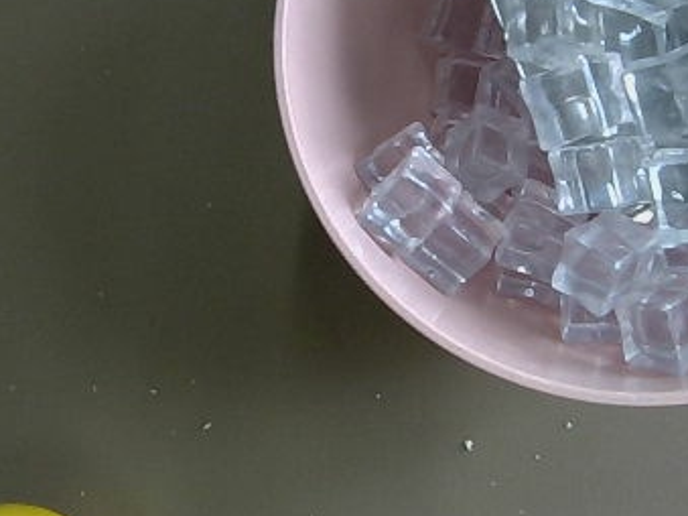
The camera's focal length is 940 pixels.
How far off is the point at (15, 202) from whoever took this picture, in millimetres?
380 mm.
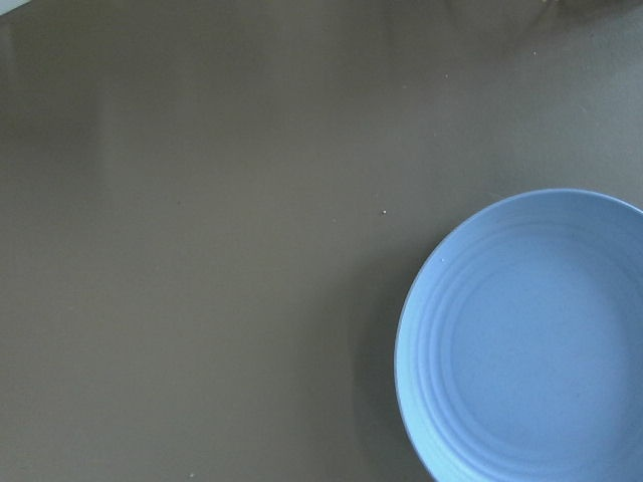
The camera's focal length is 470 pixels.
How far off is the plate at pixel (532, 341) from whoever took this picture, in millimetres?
330 mm.
